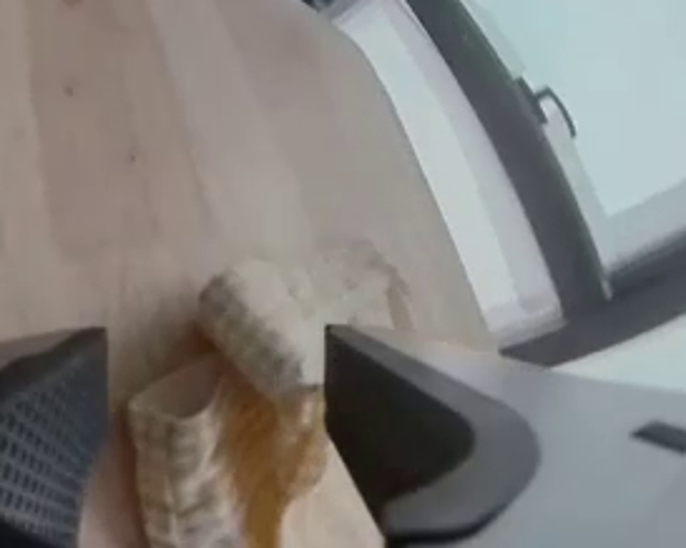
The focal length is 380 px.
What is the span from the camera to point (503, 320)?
0.870 meters

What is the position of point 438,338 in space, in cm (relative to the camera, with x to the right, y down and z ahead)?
(8.7, 5.9, 37.3)

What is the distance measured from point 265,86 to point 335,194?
9.4 centimetres

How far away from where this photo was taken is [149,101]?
0.142 m

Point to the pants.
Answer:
(229, 516)

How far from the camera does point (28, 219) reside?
8.8 cm

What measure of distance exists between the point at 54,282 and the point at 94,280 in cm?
1.4

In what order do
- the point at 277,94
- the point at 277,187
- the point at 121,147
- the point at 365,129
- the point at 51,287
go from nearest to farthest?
the point at 51,287 → the point at 121,147 → the point at 277,187 → the point at 277,94 → the point at 365,129

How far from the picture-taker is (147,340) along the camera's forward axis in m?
0.119

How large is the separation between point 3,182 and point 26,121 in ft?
0.084

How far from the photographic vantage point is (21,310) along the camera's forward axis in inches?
3.28

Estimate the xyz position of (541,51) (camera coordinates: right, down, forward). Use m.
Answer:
(0.478, -0.452, 0.761)

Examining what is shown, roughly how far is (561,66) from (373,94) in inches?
21.91

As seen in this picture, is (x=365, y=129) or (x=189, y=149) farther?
(x=365, y=129)

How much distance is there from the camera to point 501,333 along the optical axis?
0.857 m

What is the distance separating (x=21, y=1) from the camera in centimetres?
8.7

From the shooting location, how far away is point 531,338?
0.814m

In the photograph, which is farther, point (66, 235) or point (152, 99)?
point (152, 99)
